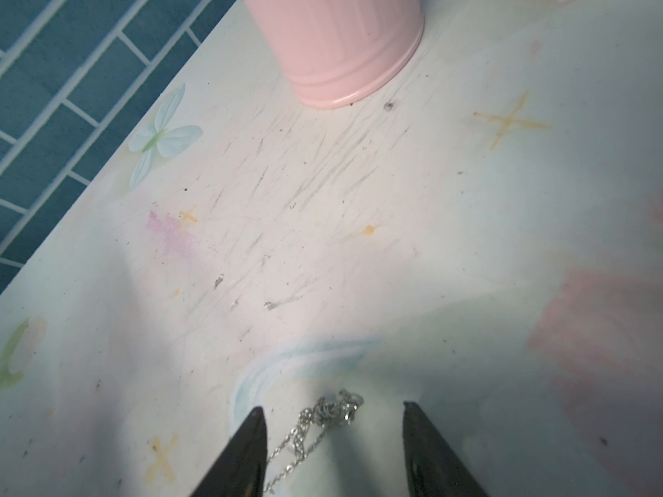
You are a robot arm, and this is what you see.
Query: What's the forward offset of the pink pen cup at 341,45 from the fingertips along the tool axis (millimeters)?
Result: Still 107 millimeters.
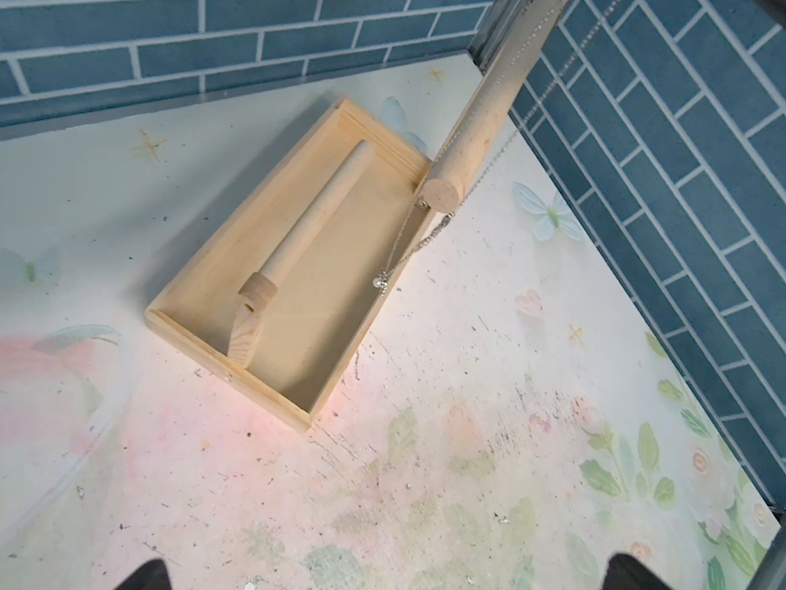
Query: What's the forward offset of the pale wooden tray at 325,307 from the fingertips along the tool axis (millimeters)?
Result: Still 312 millimeters.
